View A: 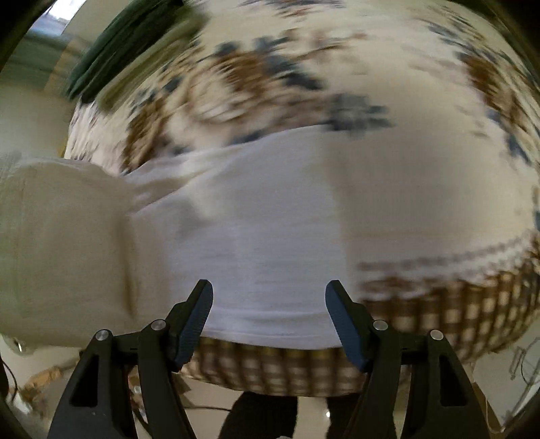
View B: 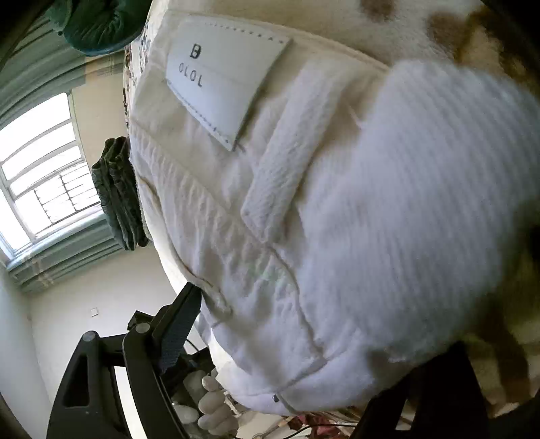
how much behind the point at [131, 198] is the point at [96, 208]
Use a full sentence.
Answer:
Along the optical axis, the point at [96, 208] is offset behind the point at [131, 198] by 116.5 cm.
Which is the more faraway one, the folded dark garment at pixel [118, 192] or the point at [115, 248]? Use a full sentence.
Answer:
In this photo, of the folded dark garment at pixel [118, 192] and the point at [115, 248], the more distant one is the point at [115, 248].
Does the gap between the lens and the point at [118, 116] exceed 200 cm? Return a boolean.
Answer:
false
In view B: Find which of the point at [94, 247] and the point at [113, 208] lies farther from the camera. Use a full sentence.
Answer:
From the camera's viewpoint, the farther of the point at [94, 247] and the point at [113, 208] is the point at [94, 247].
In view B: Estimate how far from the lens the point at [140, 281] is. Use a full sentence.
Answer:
The estimated depth of the point at [140, 281] from the camera is 196.9 cm.
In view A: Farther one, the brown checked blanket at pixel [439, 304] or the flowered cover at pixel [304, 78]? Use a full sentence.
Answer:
Between the brown checked blanket at pixel [439, 304] and the flowered cover at pixel [304, 78], the greater distance from the camera belongs to the flowered cover.
